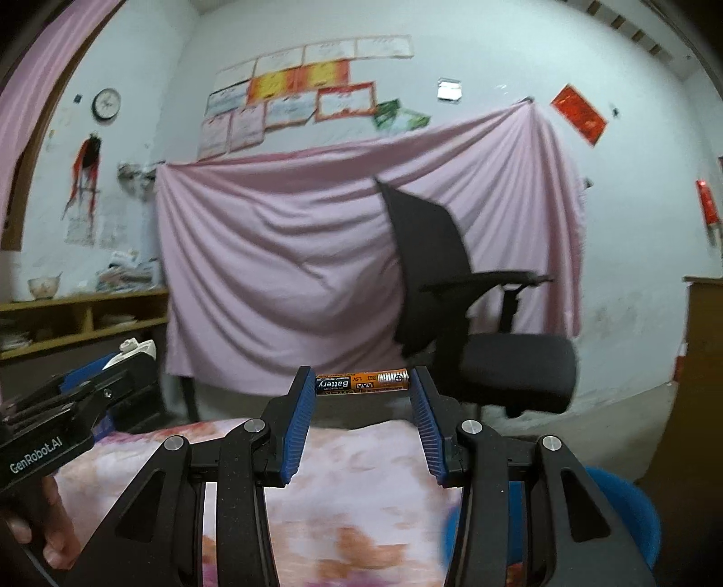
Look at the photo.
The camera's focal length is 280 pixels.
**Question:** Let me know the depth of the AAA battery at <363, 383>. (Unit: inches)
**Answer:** 4.7 in

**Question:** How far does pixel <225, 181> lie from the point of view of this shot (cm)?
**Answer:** 105.3 cm

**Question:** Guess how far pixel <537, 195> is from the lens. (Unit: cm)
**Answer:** 92.1 cm

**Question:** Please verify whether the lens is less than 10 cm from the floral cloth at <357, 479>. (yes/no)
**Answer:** no

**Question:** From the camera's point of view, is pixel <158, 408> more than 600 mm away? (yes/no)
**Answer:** yes

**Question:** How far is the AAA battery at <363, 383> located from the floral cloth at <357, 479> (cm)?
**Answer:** 18.2 cm

